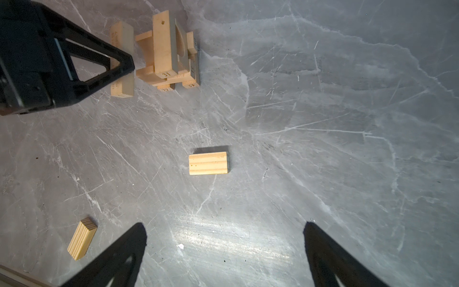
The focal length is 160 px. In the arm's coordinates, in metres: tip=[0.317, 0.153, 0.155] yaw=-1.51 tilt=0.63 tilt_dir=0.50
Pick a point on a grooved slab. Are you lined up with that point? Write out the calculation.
Grooved slab: pixel (208, 163)
Spot straight below the gripper: (251, 186)
Gap right in the image ≈ -0.059 m
Gap up in the image ≈ 0.032 m
Image right, in the arm's axes = (cos(yaw), sin(yaw)) = (cos(-1.51), sin(-1.51)) = (0.061, -0.998)
Image up, in the arm's axes = (-sin(yaw), cos(yaw)) = (0.998, 0.061)
Move = gap right * image right + gap up * image up = -0.059 * (0.061, -0.998) + 0.032 * (0.998, 0.061) = (0.028, 0.061) m
Target = tip + move = (0.317, 0.153) + (0.028, 0.061) = (0.345, 0.214) m
Distance to move = sqrt(0.028^2 + 0.061^2) = 0.067 m
Lined up (within 0.02 m)? 0.067 >= 0.02, so no
